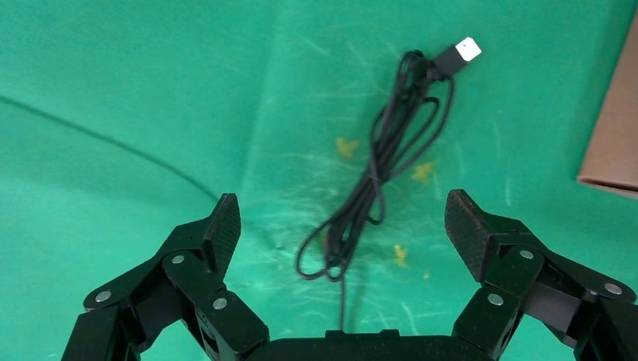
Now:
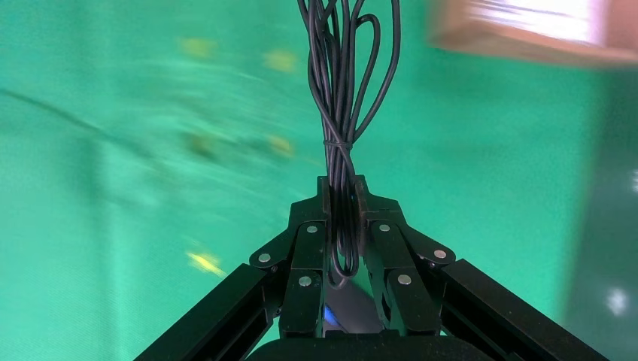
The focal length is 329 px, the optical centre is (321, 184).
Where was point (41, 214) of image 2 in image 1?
hidden
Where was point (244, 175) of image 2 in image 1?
[356, 278]
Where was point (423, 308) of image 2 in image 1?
on the gripper
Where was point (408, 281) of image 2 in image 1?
on the gripper
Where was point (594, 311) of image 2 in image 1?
out of view
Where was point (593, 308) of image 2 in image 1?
out of view
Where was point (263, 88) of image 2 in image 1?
[396, 197]
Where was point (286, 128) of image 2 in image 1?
[407, 239]
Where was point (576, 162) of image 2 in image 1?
out of view
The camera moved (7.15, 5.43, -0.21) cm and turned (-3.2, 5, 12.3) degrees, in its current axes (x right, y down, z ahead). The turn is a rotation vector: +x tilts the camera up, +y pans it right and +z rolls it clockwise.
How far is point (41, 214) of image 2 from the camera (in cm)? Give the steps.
Same point in image 1: hidden, so can't triangulate
Depth ≈ 19.7 cm
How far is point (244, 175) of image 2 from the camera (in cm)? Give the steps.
Same point in image 1: (356, 278)
Lens distortion: small
Without the rotation = (356, 278) rotated by (3.2, -5, -12.3) degrees = (344, 252)
Parallax in x = 344 - 244 = 100 px
Pixels from centre = 344 - 321 = 23 px
Depth = (focal length × move right - pixels from centre × move ahead) / parallax = (329 × 7.15 - 23 × (-0.21)) / 100 = (2352.35 - (-4.83)) / 100 = 2357.18 / 100 = 23.6 cm
